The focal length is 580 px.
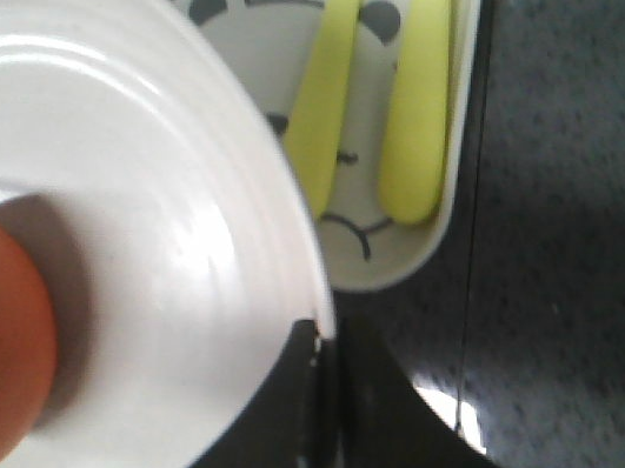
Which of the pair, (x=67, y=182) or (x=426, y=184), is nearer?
(x=67, y=182)

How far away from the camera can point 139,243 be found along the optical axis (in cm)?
14.3

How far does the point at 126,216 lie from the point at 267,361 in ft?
0.16

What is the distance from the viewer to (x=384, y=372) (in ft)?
0.30

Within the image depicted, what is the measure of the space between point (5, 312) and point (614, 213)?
0.18 m

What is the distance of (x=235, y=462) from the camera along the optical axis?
0.07m

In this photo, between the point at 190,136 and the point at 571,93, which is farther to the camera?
the point at 571,93

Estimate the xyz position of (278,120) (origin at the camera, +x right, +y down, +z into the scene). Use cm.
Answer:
(-1.3, -4.3, 21.8)

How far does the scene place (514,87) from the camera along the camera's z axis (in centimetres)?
19.9

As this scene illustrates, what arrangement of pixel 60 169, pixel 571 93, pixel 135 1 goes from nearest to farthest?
pixel 135 1
pixel 60 169
pixel 571 93

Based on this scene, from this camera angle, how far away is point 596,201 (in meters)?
0.19

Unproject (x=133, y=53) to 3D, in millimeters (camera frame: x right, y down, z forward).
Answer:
(-39, -40, 127)

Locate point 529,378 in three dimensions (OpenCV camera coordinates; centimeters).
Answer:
(7.2, 4.8, 19.5)

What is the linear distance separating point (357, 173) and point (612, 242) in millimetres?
88

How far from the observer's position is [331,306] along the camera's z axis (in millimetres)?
110

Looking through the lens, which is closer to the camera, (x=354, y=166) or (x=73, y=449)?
(x=73, y=449)

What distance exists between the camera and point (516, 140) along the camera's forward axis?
19.8cm

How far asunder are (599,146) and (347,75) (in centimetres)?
8.9

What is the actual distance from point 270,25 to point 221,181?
0.11 meters

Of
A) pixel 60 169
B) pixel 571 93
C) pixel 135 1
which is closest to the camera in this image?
pixel 135 1

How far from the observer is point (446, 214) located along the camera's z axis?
0.19m

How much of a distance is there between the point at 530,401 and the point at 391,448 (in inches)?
5.56

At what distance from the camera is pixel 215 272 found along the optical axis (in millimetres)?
138
